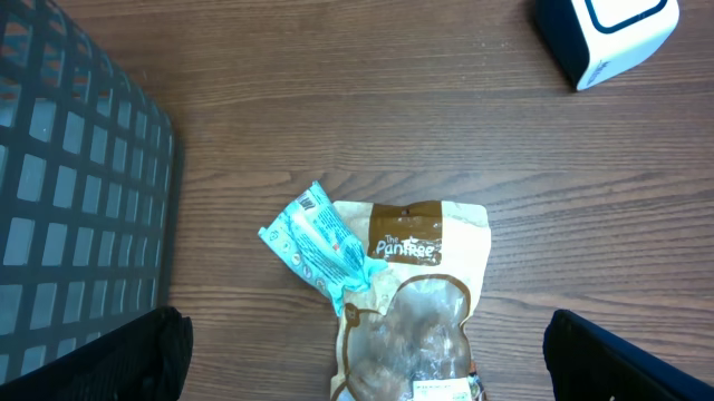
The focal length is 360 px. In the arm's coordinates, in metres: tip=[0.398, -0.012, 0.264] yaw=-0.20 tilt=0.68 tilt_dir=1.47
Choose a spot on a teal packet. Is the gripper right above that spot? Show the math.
Teal packet: at (308, 237)
Where the gripper would land: (376, 295)
Gap right in the image ≈ -0.063 m
Gap up in the image ≈ 0.051 m
Image right, in the arm's axes = (cos(yaw), sin(yaw)) = (cos(-0.20), sin(-0.20)) = (0.980, -0.199)
Image up, in the arm's axes = (-sin(yaw), cos(yaw)) = (0.199, 0.980)
Move = gap right × image right + gap up × image up = -0.063 × (0.980, -0.199) + 0.051 × (0.199, 0.980) = (-0.052, 0.063) m
New position = tip + move = (0.398, -0.012) + (-0.052, 0.063) = (0.346, 0.051) m
Length of the move = √((-0.052)² + 0.063²) = 0.082 m
Lined up (within 0.02 m)? 0.082 ≥ 0.02, so no
